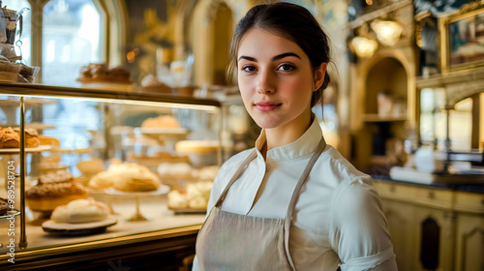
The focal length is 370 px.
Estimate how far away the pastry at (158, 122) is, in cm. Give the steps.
Edge pixels: (141, 125), (180, 125)
True size ≈ 36.8 cm
Size in the image = 180 - 141 = 39 px
Depth = focal length × true size / size in the image = 370 × 36.8 / 39 = 349.1 cm
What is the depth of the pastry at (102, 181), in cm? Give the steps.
Edge pixels: (88, 181), (113, 181)
True size ≈ 13.8 cm
Size in the image = 113 - 88 = 25 px
Depth = focal length × true size / size in the image = 370 × 13.8 / 25 = 204.2 cm
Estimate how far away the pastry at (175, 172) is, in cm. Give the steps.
Edge pixels: (156, 171), (193, 171)
True size ≈ 26.5 cm
Size in the image = 193 - 156 = 37 px
Depth = focal length × true size / size in the image = 370 × 26.5 / 37 = 265.0 cm
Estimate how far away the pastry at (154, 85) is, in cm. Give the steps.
Edge pixels: (141, 85), (170, 87)
True size ≈ 18.5 cm
Size in the image = √((170 - 141)² + (87 - 85)²) = 29 px
Depth = focal length × true size / size in the image = 370 × 18.5 / 29 = 236.0 cm
